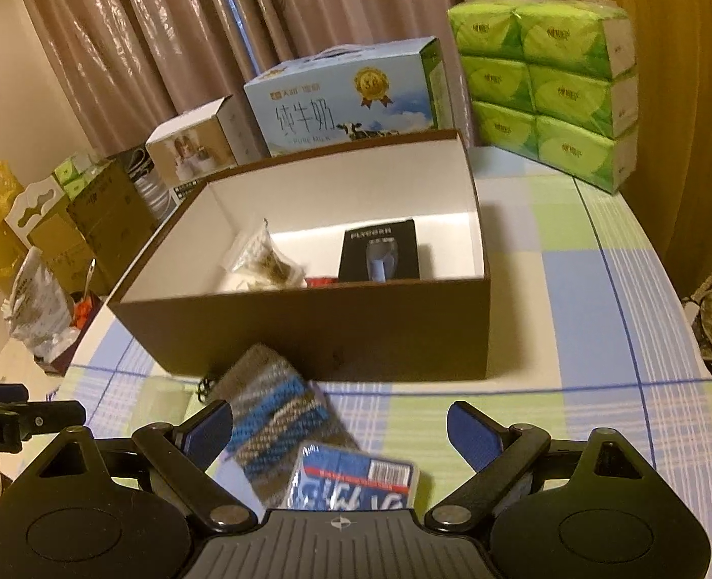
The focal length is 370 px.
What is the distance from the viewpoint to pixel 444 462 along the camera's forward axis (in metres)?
0.257

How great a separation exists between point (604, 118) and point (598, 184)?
0.101 metres

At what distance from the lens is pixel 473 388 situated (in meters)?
0.295

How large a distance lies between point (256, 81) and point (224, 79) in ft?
3.327

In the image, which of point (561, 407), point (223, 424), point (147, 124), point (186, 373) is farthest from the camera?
point (147, 124)

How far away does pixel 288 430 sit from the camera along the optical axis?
0.272m

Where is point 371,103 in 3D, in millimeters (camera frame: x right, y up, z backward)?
(22, 246, -457)

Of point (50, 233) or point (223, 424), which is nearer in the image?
point (223, 424)

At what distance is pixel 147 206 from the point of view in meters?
1.351

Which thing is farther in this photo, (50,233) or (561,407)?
(50,233)

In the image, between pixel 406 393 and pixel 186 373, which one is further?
pixel 186 373

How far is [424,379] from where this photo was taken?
1.010ft

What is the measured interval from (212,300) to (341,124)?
13.40 inches

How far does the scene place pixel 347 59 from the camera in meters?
0.431

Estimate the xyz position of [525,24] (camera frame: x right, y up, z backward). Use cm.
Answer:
(21.7, 34.0, -35.7)

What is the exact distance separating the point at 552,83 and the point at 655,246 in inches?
19.43

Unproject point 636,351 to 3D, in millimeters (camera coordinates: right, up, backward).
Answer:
(253, -50, -268)

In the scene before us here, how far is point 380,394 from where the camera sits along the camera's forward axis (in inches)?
12.39

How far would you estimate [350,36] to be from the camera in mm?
1134

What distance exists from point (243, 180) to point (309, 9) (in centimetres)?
105.3

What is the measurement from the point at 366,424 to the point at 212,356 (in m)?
0.157

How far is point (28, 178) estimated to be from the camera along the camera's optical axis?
1235 millimetres

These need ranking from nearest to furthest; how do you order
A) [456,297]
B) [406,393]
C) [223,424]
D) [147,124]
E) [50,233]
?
[223,424]
[456,297]
[406,393]
[50,233]
[147,124]
